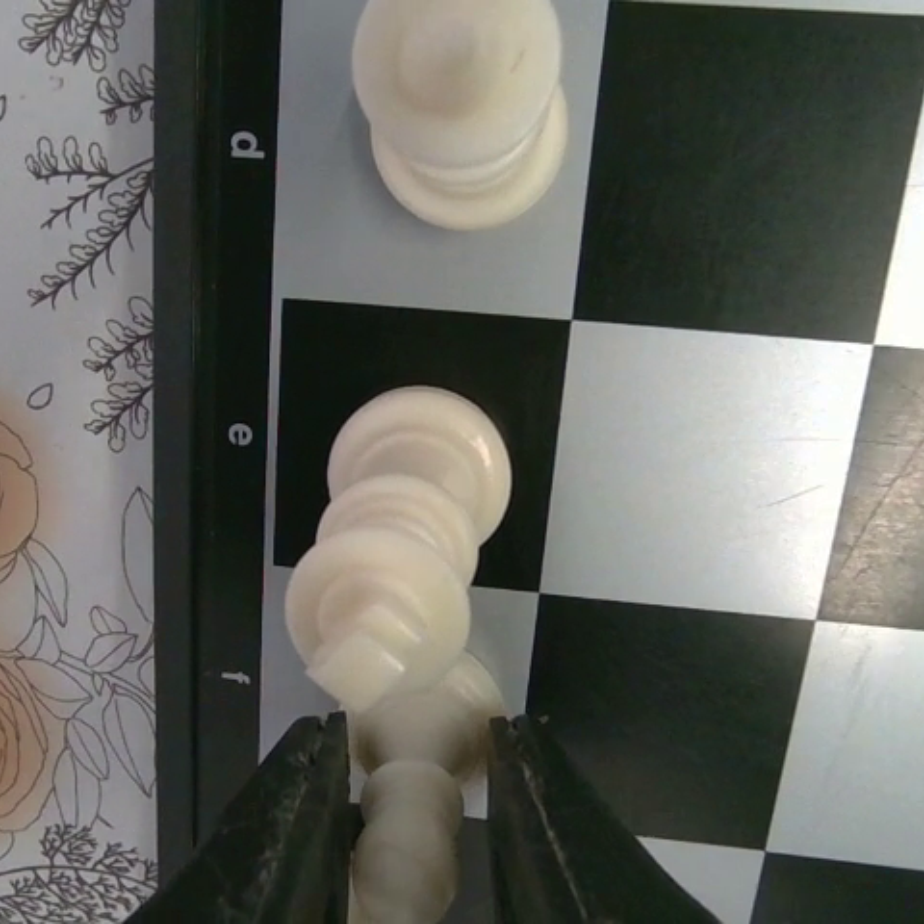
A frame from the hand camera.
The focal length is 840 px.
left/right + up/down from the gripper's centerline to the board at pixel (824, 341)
right: 1.7 inches, then up: 1.8 inches

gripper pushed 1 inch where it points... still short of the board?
no

